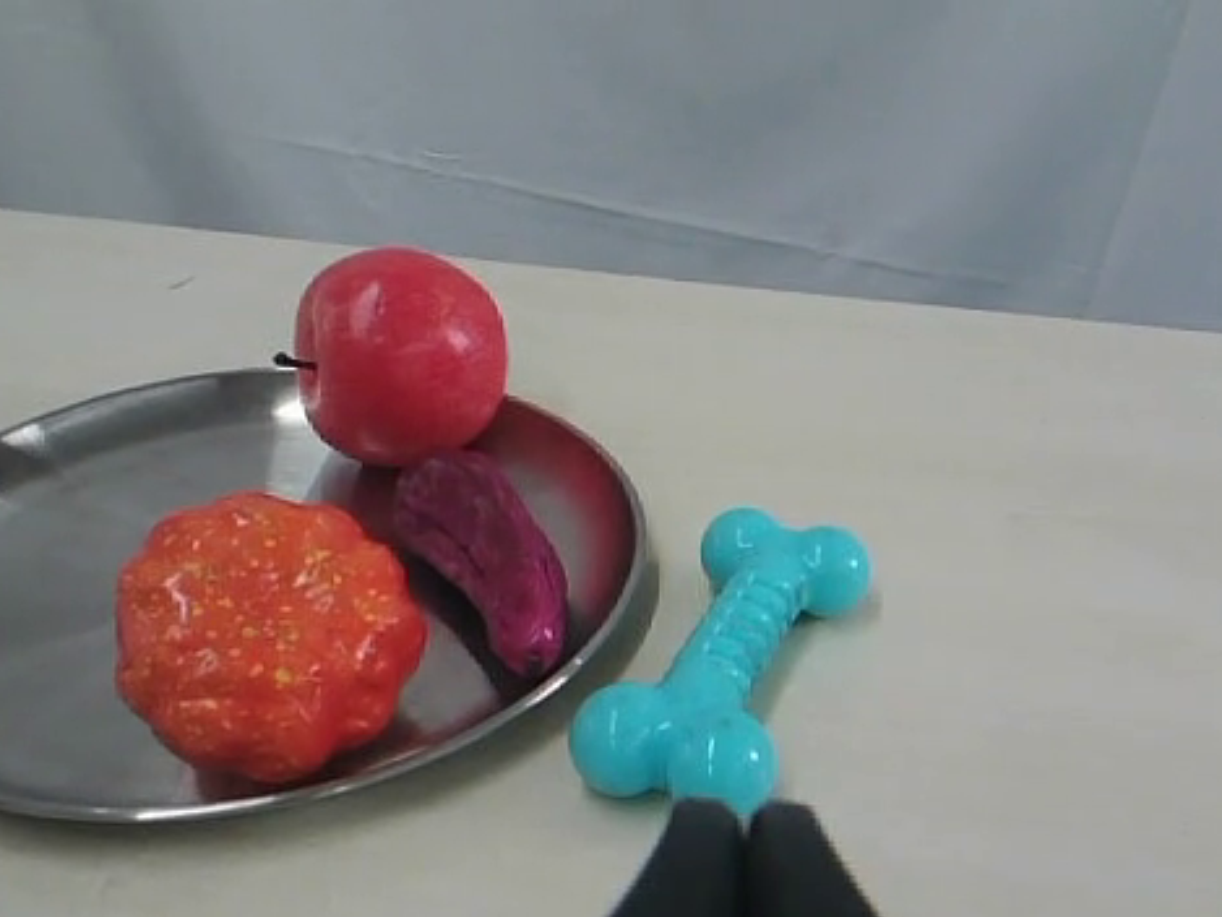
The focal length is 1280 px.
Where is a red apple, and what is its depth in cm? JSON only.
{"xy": [399, 350], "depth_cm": 46.1}
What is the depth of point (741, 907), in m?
0.097
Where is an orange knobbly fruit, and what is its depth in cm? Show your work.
Location: (267, 634)
Opposite edges: (149, 537), (376, 733)
Span in pixels = √((376 - 149)² + (733 - 537)²) = 300 px
Actual span ≈ 8.0 cm
Distance = focal length × actual span / span in pixels = 1280 × 8.0 / 300 = 34.1 cm
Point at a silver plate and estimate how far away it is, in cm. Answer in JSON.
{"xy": [11, 561], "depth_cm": 43.9}
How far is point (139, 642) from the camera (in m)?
0.336
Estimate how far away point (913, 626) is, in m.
0.439
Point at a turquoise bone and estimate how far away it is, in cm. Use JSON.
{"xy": [723, 649], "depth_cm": 38.3}
